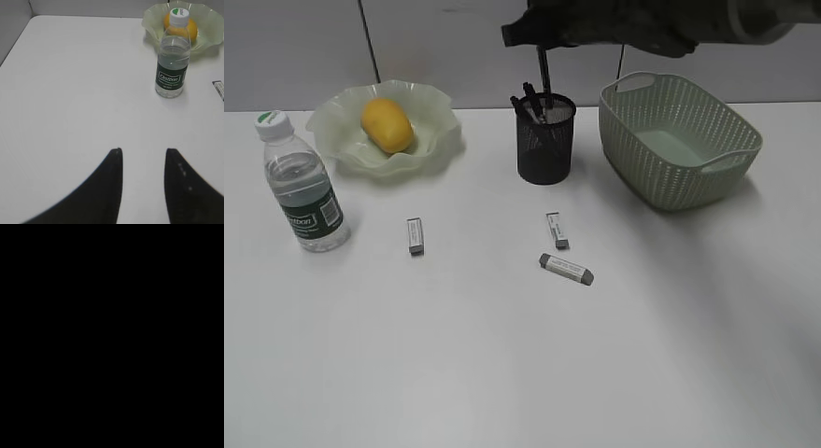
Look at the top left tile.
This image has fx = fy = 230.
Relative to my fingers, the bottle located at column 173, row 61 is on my right.
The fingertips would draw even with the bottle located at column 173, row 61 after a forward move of 30.8 cm.
